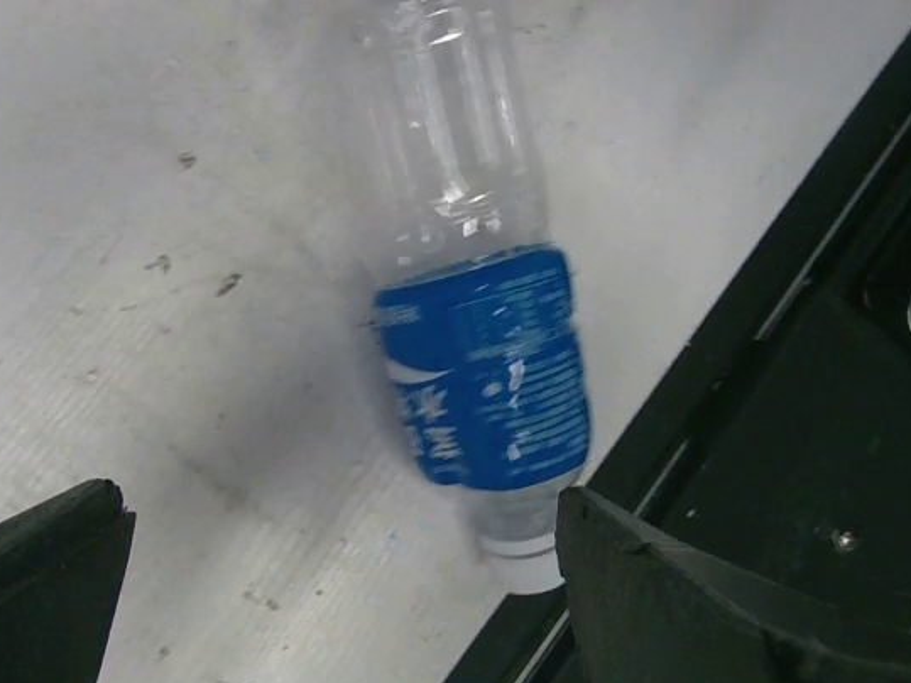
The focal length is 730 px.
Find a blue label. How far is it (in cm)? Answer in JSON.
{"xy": [474, 322], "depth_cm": 21.5}
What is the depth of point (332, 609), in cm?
27.2
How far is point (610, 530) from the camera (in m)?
0.117
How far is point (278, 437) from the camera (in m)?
0.264
